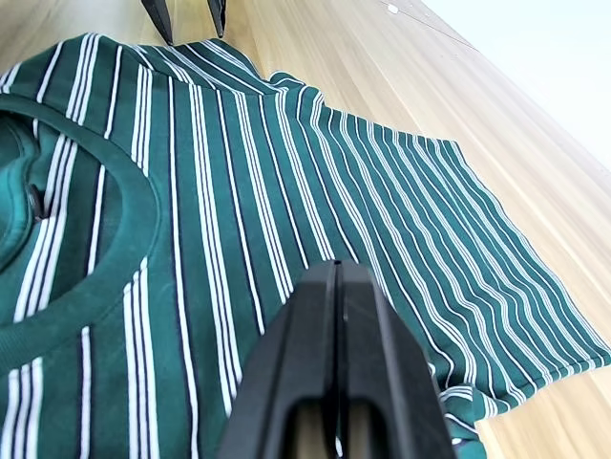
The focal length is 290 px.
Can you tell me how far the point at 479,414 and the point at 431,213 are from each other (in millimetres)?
181

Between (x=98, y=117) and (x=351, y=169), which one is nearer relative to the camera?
(x=98, y=117)

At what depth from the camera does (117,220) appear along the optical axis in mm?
164

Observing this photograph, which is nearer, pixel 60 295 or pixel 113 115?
pixel 60 295

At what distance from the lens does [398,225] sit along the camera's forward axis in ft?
0.862

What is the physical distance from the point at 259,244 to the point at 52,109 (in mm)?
154

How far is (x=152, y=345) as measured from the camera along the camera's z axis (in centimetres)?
14.1

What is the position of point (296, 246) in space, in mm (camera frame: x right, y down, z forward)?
(-10, 0, 201)

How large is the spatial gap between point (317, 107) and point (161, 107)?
15.2cm

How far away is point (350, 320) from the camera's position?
0.065 metres

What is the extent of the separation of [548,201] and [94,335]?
0.553 meters

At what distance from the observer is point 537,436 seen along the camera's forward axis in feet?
0.623

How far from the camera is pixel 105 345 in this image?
5.30 inches

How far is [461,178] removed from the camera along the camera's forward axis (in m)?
0.363

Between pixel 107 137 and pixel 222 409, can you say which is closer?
pixel 222 409

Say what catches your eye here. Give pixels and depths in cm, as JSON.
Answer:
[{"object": "striped cloth", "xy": [240, 190], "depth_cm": 21.0}]

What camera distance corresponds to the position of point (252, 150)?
0.239 metres

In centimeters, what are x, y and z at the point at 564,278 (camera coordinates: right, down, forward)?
(28.0, 3.6, 31.8)
